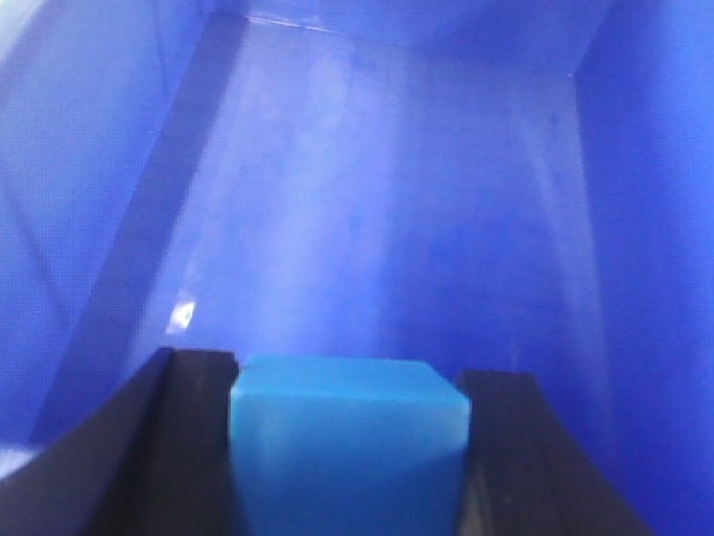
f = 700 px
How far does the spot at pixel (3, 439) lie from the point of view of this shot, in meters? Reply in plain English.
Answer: The spot at pixel (3, 439) is at a depth of 0.316 meters.
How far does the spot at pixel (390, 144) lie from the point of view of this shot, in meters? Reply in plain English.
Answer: The spot at pixel (390, 144) is at a depth of 0.509 meters.
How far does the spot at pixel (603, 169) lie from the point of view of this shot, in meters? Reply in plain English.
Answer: The spot at pixel (603, 169) is at a depth of 0.486 meters.
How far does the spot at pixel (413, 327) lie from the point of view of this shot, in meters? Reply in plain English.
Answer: The spot at pixel (413, 327) is at a depth of 0.417 meters.
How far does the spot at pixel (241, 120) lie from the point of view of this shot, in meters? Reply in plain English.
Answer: The spot at pixel (241, 120) is at a depth of 0.500 meters.
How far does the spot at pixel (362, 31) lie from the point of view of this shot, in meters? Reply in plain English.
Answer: The spot at pixel (362, 31) is at a depth of 0.566 meters.
